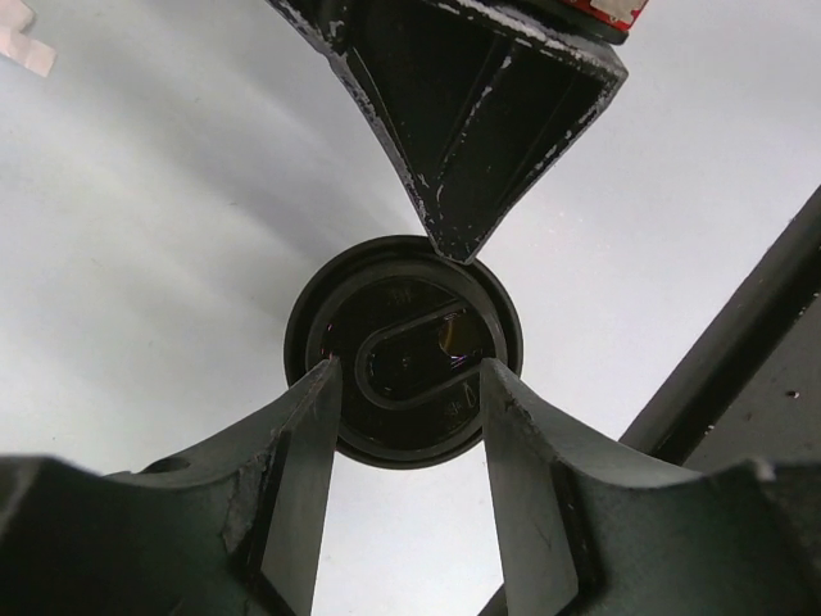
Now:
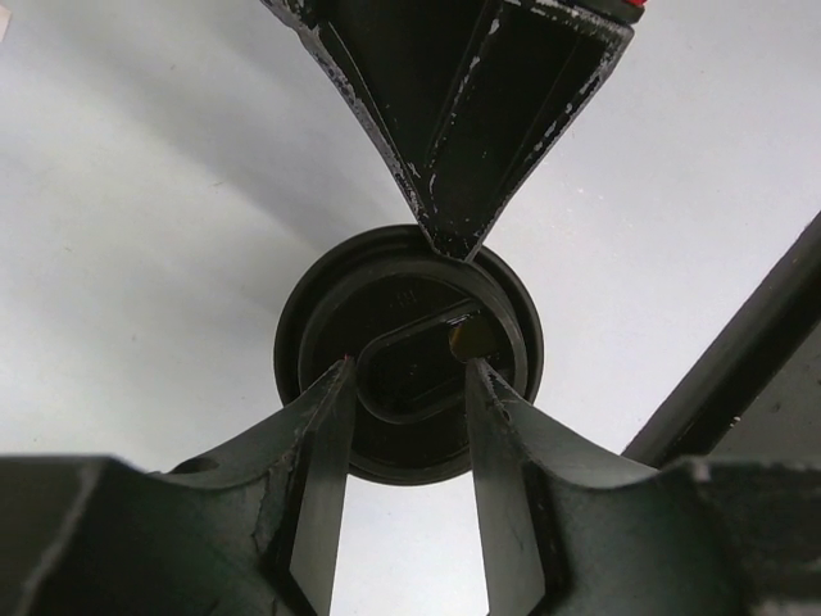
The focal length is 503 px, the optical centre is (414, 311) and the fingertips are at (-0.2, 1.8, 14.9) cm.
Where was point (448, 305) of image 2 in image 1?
[438, 304]
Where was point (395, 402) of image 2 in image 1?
[390, 390]
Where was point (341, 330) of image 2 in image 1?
[344, 324]
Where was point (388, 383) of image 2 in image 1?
[383, 372]
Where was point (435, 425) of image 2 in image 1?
[426, 411]
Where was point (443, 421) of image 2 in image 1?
[433, 408]
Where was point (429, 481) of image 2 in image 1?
[420, 463]
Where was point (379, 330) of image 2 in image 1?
[377, 325]
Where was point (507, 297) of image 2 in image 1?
[490, 298]
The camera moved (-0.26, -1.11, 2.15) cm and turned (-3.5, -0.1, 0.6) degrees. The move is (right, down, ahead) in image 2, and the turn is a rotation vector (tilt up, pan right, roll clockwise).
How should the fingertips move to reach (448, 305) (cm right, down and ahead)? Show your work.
Match in image 1: (438, 304)
Lens distortion: small
With the camera's turn undone = (438, 304) rotated by (3.5, 0.1, -0.6) degrees = (439, 273)
Disparity in y = 273 - 305 = -32 px
Pixels from centre = 273 - 311 = -38 px
Depth = (focal length * move down - pixels from centre * move ahead) / disparity = (503 * (-1.11) - (-38) * 2.15) / (-32) = (-558.33 - (-81.7)) / (-32) = -476.63 / (-32) = 14.9 cm
Right of the camera = (x - centre x) * depth / focal length = (448 - 414) * 14.9 / 503 = 1.0 cm
Down from the camera = (y - centre y) * depth / focal length = (305 - 311) * 14.9 / 503 = -0.2 cm
Offset = (right, down, depth) - fingertips = (1.0, -0.2, 14.9) - (-0.2, 1.8, 14.9) = (1.2, -2.0, 0.0) cm
Between the fingers? maybe
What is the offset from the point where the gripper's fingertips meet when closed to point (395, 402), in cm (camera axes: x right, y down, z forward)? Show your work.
Match in image 1: (390, 390)
Lens distortion: small
With the camera's turn undone = (390, 390) rotated by (3.5, 0.1, -0.6) degrees = (392, 359)
Disparity in y = 359 - 402 = -43 px
Pixels from centre = 359 - 311 = 48 px
Depth = (focal length * move down - pixels from centre * move ahead) / disparity = (503 * (-1.11) - 48 * 2.15) / (-43) = (-558.33 - 103.2) / (-43) = -661.53 / (-43) = 15.4 cm
Right of the camera = (x - centre x) * depth / focal length = (395 - 414) * 15.4 / 503 = -0.6 cm
Down from the camera = (y - centre y) * depth / focal length = (402 - 311) * 15.4 / 503 = 2.8 cm
Offset = (right, down, depth) - fingertips = (-0.6, 2.8, 15.4) - (-0.2, 1.8, 14.9) = (-0.4, 1.0, 0.5) cm
Between the fingers? yes
